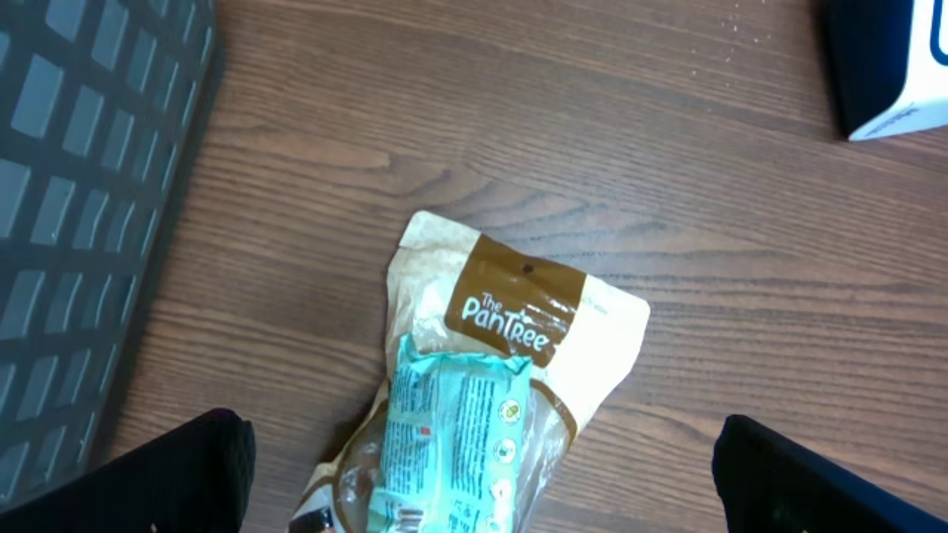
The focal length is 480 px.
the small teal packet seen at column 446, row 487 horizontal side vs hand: left
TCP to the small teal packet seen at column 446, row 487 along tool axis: 10.3 centimeters
